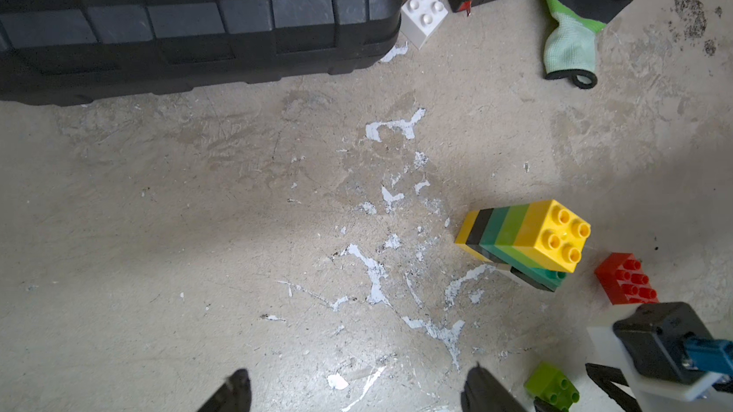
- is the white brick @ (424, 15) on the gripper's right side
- Yep
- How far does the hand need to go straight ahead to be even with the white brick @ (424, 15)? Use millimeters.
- 236 mm
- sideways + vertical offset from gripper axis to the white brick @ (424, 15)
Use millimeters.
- 52 mm to the right, then 121 mm up
